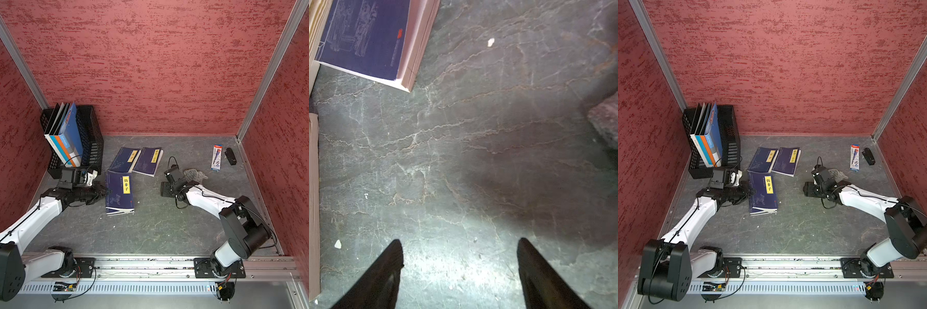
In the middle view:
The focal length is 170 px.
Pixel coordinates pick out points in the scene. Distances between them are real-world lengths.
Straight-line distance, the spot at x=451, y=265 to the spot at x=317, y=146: 0.196 metres.
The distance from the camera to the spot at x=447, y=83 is 0.166 metres.
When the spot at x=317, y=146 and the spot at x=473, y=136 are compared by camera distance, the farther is the spot at x=317, y=146.
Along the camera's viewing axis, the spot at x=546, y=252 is 0.134 metres out.
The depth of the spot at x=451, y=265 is 0.151 metres.
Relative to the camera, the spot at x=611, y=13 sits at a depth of 0.136 metres.
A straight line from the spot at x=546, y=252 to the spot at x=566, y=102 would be 0.110 metres long.
